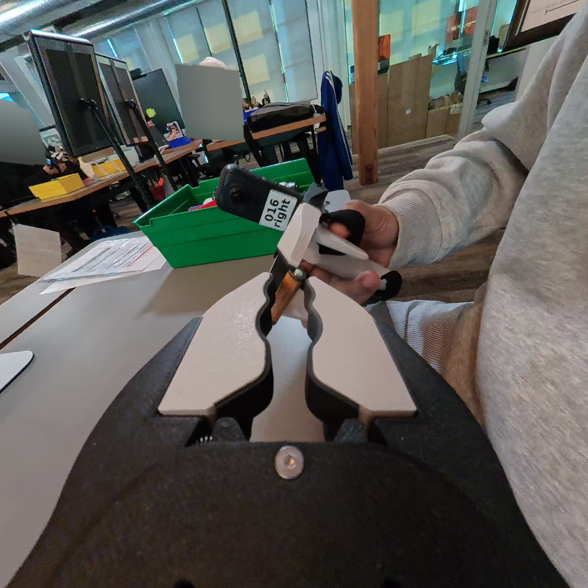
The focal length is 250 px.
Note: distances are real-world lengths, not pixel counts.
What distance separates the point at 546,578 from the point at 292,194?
0.262 meters

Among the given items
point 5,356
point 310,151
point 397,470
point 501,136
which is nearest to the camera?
point 397,470

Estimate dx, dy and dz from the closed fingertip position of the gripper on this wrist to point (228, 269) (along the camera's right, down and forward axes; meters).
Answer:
(-0.111, -0.034, 0.283)

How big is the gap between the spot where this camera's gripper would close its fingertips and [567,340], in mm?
188

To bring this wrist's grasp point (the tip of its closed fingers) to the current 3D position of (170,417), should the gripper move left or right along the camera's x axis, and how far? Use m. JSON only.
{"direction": "left", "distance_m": 0.030}

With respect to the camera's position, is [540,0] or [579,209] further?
[540,0]

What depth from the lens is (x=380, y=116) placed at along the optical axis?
11.657 feet

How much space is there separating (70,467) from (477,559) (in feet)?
0.997

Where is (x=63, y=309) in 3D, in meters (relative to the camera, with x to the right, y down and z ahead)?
(-0.418, 0.028, 0.447)

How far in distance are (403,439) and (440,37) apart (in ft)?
21.121

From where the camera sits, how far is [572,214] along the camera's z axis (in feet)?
0.545

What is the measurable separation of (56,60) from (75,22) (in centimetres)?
675.4

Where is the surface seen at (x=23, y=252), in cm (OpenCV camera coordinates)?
(-223.5, -34.0, 203.8)

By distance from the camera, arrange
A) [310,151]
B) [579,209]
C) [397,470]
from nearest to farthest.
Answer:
[397,470] → [579,209] → [310,151]

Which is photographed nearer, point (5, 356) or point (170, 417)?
point (170, 417)

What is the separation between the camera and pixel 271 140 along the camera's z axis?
5.040ft

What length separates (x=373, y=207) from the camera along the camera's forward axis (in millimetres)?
238

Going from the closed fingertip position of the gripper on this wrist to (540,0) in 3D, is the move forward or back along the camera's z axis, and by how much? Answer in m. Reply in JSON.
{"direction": "forward", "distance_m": 0.330}

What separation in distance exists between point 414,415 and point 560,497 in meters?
0.152

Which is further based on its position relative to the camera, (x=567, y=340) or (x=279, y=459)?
(x=567, y=340)

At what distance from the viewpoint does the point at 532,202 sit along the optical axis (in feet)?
0.609

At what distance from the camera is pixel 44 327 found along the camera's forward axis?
1.352 ft

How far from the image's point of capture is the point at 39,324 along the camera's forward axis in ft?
1.380

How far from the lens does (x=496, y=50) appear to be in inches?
127.55

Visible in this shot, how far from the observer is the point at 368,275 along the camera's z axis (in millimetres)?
204

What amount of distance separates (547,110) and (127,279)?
0.627 meters

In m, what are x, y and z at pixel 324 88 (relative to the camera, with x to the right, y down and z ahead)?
(0.210, -1.399, 1.681)
